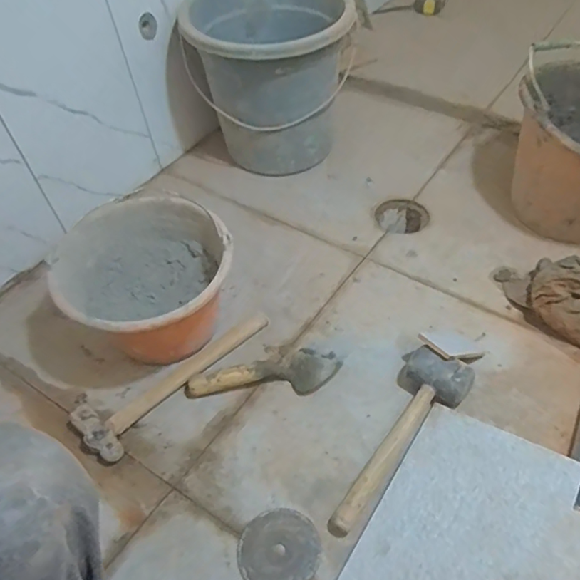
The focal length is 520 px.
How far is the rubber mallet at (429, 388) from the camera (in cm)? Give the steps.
Edges: (428, 342), (337, 537)
Physical span across the line of sight ≈ 28.3 cm
Span in the image = √((428 − 337)² + (537 − 342)²) = 215 px
Distance from the camera = focal length × physical span ÷ span in the image = 520 × 28.3 ÷ 215 = 68.4 cm
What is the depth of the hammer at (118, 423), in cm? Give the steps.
Edges: (101, 462), (263, 314)
Physical span across the line of sight ≈ 32.8 cm
Span in the image = √((263 − 101)² + (462 − 314)²) = 219 px
Distance from the camera = focal length × physical span ÷ span in the image = 520 × 32.8 ÷ 219 = 77.9 cm
